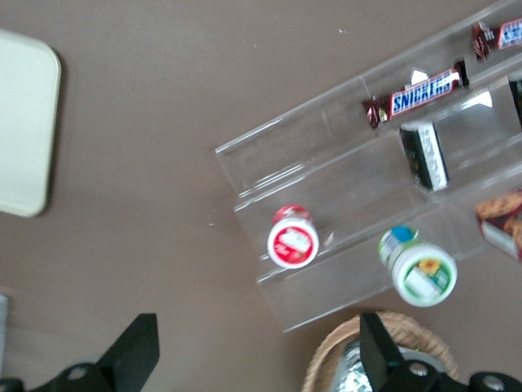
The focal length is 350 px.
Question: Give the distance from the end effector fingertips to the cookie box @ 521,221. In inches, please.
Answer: Approximately 11 inches.

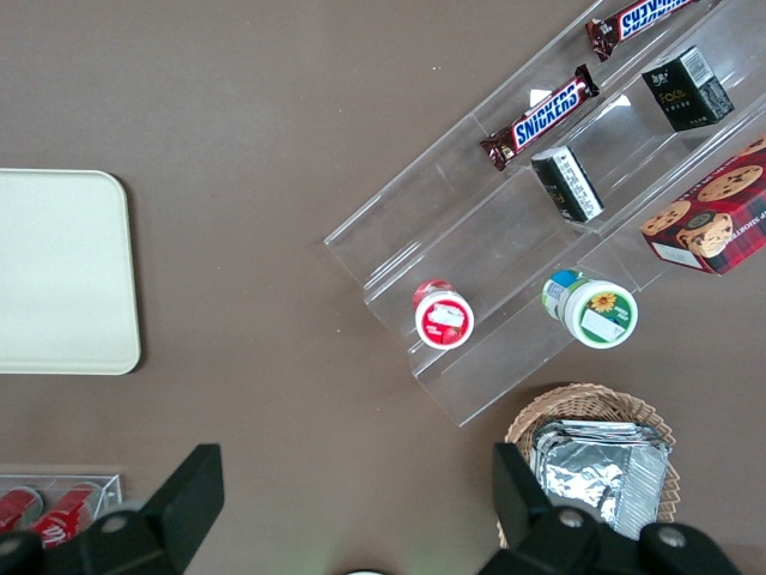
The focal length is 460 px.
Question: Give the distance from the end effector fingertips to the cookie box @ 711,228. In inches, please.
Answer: Approximately 14 inches.

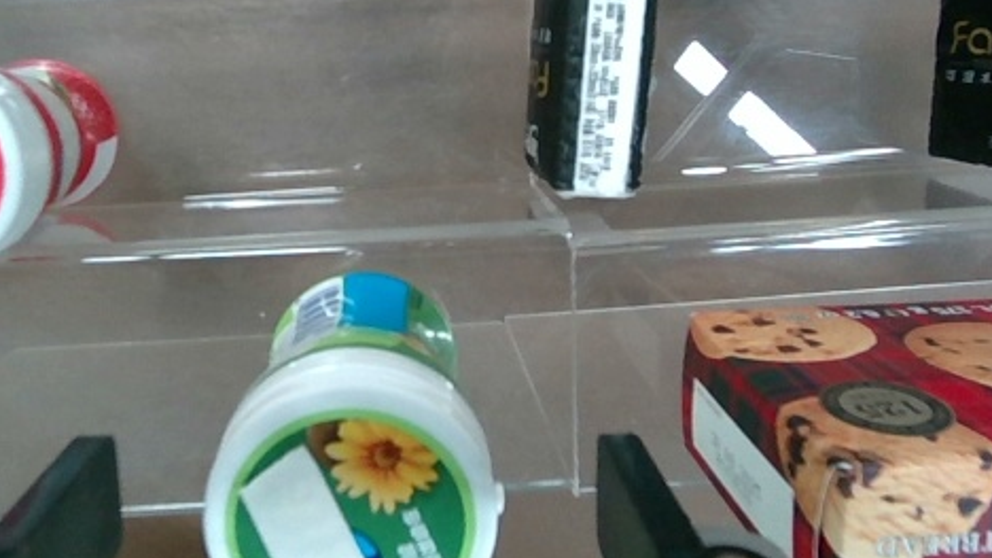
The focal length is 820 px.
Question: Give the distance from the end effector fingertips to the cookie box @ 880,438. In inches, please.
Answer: Approximately 4 inches.

